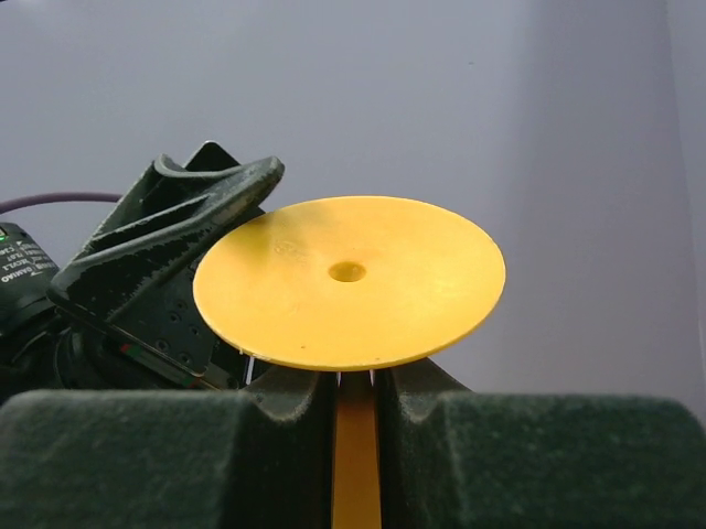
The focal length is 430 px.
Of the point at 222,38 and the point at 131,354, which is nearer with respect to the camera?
the point at 131,354

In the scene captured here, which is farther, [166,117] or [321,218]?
[166,117]

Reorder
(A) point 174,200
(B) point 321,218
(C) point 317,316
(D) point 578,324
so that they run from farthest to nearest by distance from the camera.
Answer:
1. (D) point 578,324
2. (A) point 174,200
3. (B) point 321,218
4. (C) point 317,316

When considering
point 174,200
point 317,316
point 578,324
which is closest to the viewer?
point 317,316

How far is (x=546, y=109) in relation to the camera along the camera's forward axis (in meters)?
0.60

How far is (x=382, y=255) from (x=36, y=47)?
60.1 centimetres

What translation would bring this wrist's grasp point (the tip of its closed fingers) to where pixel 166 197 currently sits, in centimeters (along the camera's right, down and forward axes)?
(-7.9, -4.6, 2.9)

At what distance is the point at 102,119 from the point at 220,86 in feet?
0.48

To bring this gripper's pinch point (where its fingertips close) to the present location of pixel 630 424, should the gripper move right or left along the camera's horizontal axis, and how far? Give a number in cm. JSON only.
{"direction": "right", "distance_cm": 2.2}

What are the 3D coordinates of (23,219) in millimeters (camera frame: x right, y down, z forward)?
(-416, -62, 529)

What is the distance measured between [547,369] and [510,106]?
400 mm

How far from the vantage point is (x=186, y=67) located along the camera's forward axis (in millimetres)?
524

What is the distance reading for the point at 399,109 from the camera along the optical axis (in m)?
0.57

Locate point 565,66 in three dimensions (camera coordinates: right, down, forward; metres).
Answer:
(0.281, -0.280, 0.588)

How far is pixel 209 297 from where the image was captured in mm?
94

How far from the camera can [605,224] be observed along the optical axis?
0.65m

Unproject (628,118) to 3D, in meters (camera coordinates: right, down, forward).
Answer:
(0.385, -0.219, 0.615)

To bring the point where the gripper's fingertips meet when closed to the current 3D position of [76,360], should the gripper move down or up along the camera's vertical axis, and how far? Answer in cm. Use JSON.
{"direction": "down", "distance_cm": 2.4}

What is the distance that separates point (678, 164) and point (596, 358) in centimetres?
32.0

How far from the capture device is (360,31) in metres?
0.55

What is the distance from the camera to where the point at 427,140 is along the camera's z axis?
23.02 inches

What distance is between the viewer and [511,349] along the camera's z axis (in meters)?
0.66

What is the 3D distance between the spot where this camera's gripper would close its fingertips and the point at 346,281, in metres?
0.05

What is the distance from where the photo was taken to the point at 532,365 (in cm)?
66.9

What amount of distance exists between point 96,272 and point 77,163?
0.49 metres

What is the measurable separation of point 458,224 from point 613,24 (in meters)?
0.66

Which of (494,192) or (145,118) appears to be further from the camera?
(494,192)
